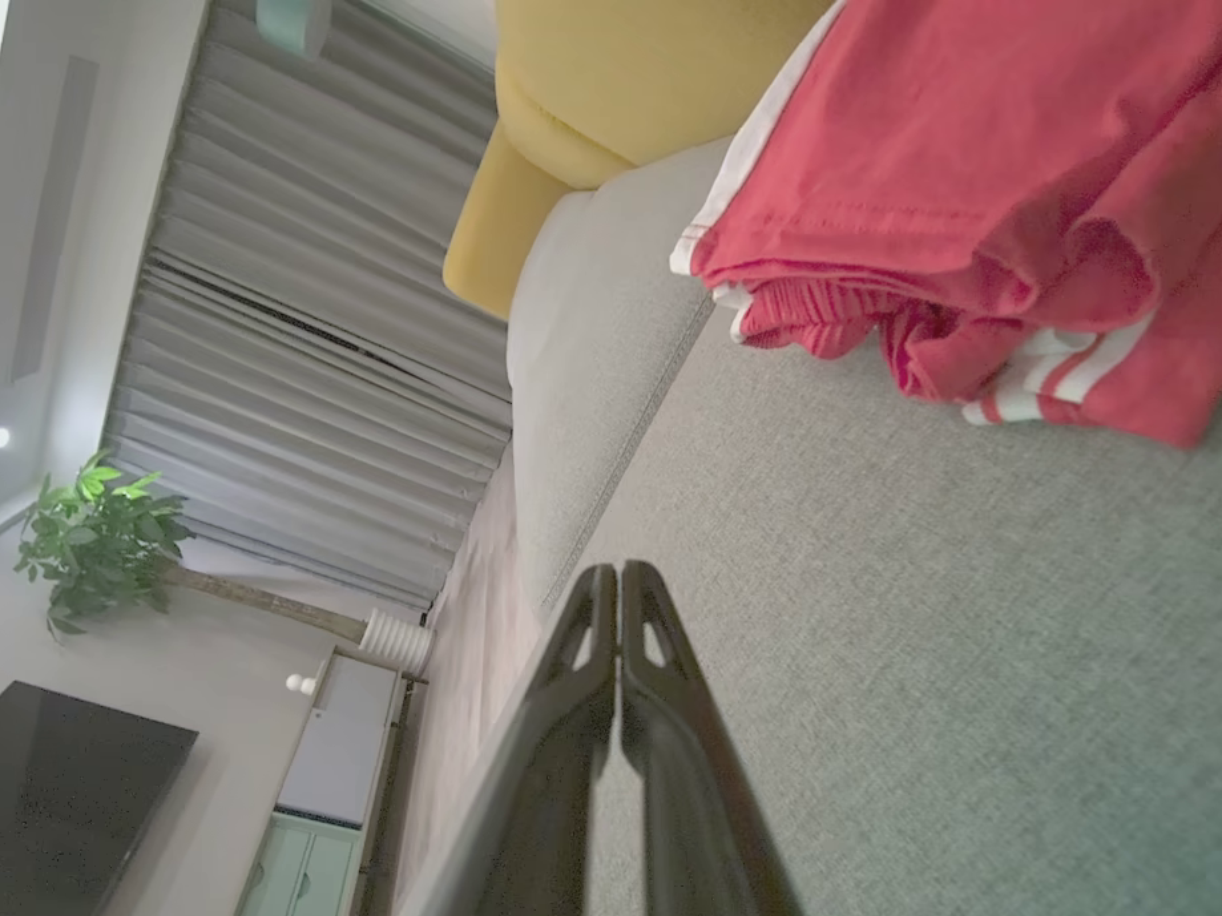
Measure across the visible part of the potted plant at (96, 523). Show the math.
True size ≈ 69.7 cm
Edges: (82, 468), (118, 606)
Size in the image = √((118 - 82)² + (606 - 468)²) = 143 px
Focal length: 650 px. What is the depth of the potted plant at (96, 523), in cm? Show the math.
Distance from the camera = focal length · true size / size in the image = 650 · 69.7 / 143 = 316.8 cm
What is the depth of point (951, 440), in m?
0.181
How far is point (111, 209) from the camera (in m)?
3.131
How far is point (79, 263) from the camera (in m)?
3.195
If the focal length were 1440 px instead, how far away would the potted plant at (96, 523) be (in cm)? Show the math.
Distance from the camera = focal length · true size / size in the image = 1440 · 69.7 / 143 = 701.9 cm
